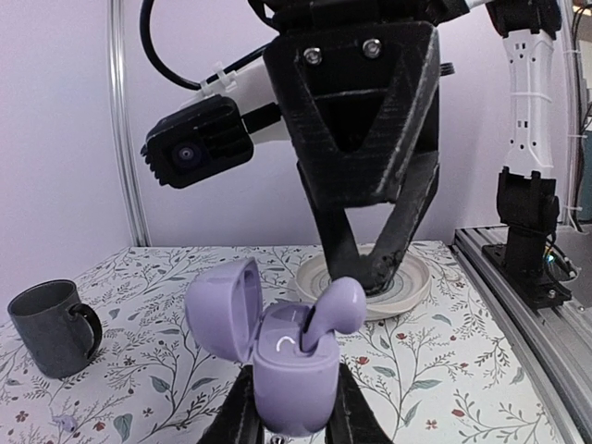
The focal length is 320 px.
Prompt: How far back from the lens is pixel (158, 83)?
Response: 0.630 meters

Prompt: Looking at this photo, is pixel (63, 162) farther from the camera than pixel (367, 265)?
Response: yes

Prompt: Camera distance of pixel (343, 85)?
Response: 0.103 meters

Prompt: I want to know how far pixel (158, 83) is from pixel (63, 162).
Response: 0.276 meters

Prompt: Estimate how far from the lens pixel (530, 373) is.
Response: 0.212 meters

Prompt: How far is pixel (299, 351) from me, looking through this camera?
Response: 0.068 meters

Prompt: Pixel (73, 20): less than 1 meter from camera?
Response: yes

